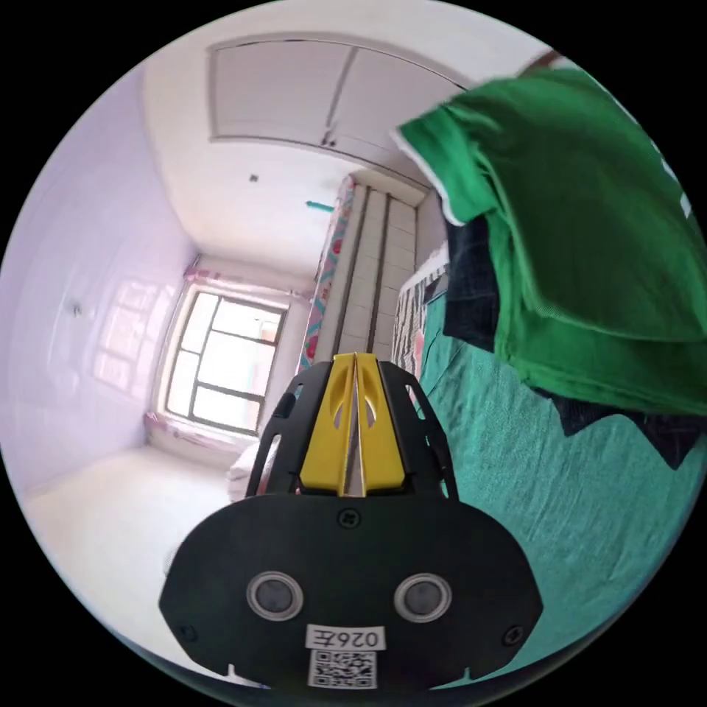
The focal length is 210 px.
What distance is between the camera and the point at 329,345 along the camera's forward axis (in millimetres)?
1336

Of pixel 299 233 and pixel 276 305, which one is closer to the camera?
pixel 299 233

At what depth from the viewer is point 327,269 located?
1.391m

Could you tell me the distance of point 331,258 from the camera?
4.620ft

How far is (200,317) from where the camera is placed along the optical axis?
113.40 inches

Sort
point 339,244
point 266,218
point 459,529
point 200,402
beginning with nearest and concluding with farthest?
1. point 459,529
2. point 339,244
3. point 266,218
4. point 200,402

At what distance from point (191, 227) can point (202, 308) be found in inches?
53.40

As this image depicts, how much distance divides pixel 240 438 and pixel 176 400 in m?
1.321

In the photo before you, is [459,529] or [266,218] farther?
[266,218]

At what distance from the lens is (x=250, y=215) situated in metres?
2.007

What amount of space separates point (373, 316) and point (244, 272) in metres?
2.688

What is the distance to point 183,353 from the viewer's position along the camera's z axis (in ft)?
8.899

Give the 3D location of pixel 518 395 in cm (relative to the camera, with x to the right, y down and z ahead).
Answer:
(29.4, 6.4, 30.3)

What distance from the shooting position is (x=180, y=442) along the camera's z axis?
7.320 ft

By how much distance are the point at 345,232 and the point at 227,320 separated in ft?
8.505

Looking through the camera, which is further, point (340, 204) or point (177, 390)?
point (177, 390)

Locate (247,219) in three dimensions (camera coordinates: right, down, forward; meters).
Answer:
(-1.387, -1.783, 2.079)

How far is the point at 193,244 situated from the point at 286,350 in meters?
2.422

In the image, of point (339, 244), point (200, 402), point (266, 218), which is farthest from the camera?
point (200, 402)

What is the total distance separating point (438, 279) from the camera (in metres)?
0.574

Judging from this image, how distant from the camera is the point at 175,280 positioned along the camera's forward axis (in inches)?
93.23

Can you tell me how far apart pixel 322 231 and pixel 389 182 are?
1052mm

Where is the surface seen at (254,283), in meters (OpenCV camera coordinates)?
(-1.593, -1.189, 2.911)
